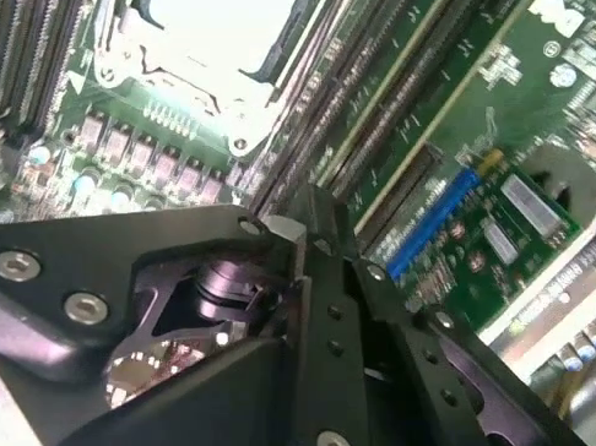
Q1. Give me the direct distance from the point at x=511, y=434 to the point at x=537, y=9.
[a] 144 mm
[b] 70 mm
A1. a

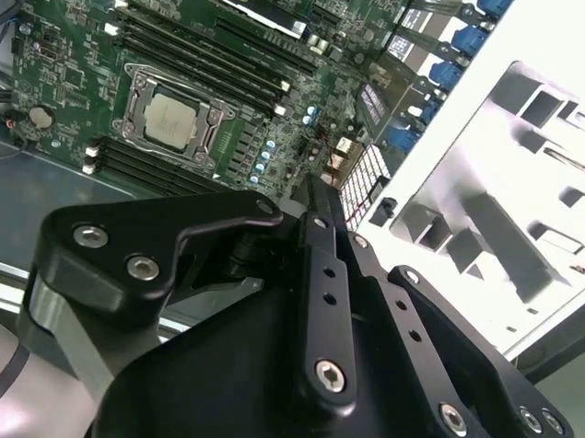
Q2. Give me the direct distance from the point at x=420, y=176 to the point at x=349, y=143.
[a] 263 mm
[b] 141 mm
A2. b

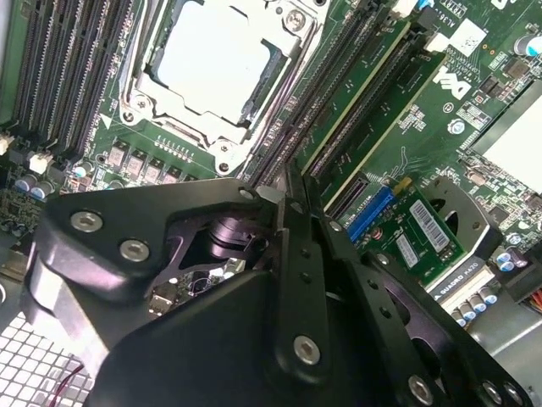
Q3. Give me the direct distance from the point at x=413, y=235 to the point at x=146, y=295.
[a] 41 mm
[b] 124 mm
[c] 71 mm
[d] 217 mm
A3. b

